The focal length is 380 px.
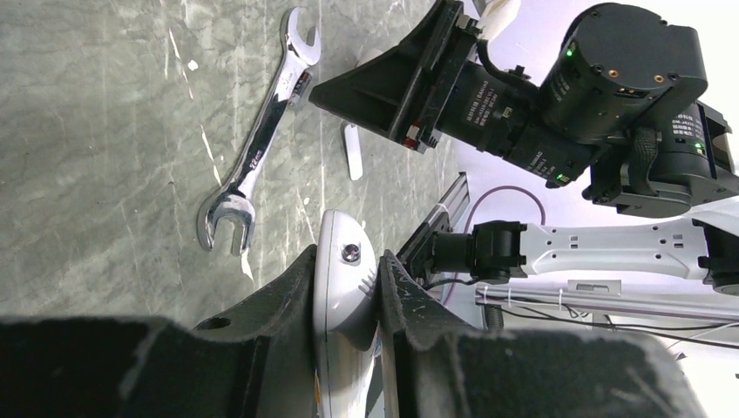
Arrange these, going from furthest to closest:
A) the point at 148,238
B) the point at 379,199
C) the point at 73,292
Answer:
1. the point at 379,199
2. the point at 148,238
3. the point at 73,292

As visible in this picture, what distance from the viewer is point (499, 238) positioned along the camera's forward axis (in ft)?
1.73

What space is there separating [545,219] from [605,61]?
26.33 inches

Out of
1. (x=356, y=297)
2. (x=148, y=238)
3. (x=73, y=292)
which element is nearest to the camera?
(x=356, y=297)

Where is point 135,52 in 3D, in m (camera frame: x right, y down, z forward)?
(-0.130, -0.088, 0.207)

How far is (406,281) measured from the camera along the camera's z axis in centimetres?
10.7

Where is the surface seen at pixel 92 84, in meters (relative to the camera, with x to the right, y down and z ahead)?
(-0.140, -0.065, 0.188)

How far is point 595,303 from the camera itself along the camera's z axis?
0.79m

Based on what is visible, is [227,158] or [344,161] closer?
[227,158]

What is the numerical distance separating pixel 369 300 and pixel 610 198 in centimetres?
23.1

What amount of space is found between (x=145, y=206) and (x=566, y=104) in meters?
0.25

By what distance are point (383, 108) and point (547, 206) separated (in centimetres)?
62.9

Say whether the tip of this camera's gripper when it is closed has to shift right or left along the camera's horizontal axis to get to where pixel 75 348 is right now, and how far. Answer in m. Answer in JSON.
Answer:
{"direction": "left", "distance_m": 0.020}

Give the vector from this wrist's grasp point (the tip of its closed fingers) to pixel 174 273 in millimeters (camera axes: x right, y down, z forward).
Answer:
(-111, 20, 76)

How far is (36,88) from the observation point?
0.551ft

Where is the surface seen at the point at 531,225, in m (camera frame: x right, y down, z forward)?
(0.223, 0.019, 0.514)

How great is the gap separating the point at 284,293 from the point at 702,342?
922mm

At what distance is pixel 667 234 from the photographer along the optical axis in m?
0.42

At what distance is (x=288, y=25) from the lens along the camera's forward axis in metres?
0.32

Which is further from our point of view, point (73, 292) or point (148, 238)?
point (148, 238)

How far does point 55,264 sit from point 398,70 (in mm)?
231

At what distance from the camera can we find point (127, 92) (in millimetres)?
203

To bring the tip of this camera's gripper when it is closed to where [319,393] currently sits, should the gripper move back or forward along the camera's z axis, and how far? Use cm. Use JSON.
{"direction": "back", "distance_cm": 4.4}

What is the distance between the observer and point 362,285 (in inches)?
4.18

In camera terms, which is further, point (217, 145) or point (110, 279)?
point (217, 145)

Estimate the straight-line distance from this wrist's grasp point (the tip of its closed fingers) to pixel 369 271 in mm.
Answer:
39

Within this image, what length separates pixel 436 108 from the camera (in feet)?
0.85
